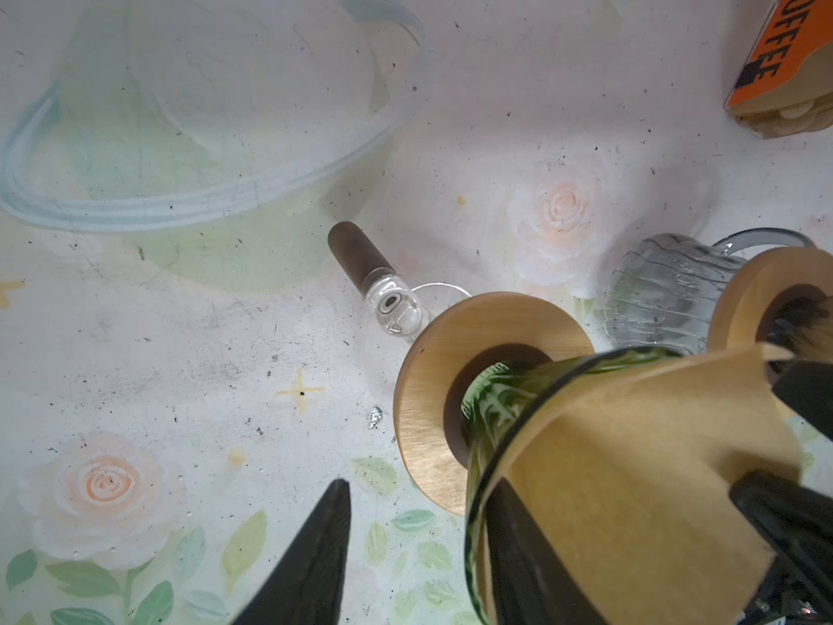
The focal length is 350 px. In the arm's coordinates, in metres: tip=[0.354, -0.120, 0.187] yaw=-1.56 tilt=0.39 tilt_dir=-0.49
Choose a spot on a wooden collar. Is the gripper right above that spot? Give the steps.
Wooden collar: pixel (777, 292)
Going straight down, the gripper lands at: (391, 413)
Gap right in the image ≈ 0.225 m
Gap up in the image ≈ 0.043 m
Image right, in the arm's axes = (cos(yaw), sin(yaw)) = (cos(-1.56), sin(-1.56)) = (0.011, -1.000)
Image up, in the arm's axes = (-sin(yaw), cos(yaw)) = (1.000, 0.011)
Move = gap right × image right + gap up × image up = 0.225 × (0.011, -1.000) + 0.043 × (1.000, 0.011) = (0.045, -0.225) m
New position = tip + move = (0.354, -0.120) + (0.045, -0.225) = (0.399, -0.345) m
Distance to move = √(0.045² + (-0.225)²) = 0.229 m
Lined up (within 0.02 m)? 0.229 ≥ 0.02, so no
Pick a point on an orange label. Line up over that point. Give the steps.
Orange label: pixel (784, 50)
Going straight down, the gripper lands at: (391, 413)
Gap right in the image ≈ 0.322 m
Gap up in the image ≈ 0.211 m
Image right, in the arm's axes = (cos(yaw), sin(yaw)) = (cos(-1.56), sin(-1.56)) = (0.011, -1.000)
Image up, in the arm's axes = (-sin(yaw), cos(yaw)) = (1.000, 0.011)
Move = gap right × image right + gap up × image up = 0.322 × (0.011, -1.000) + 0.211 × (1.000, 0.011) = (0.215, -0.320) m
New position = tip + move = (0.354, -0.120) + (0.215, -0.320) = (0.569, -0.440) m
Distance to move = √(0.215² + (-0.320)²) = 0.386 m
Lined up to begin with (within 0.02 m)? 0.386 ≥ 0.02, so no
